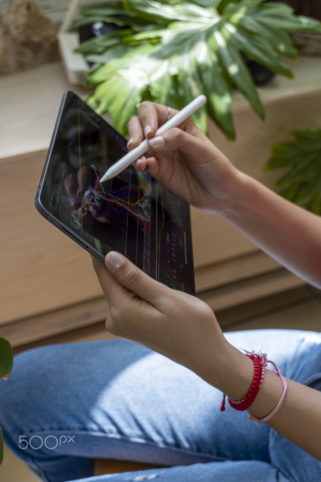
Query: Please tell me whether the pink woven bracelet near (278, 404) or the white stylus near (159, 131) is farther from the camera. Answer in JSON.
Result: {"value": "white stylus"}
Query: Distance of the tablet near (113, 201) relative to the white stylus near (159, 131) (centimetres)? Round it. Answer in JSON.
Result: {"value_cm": 12}
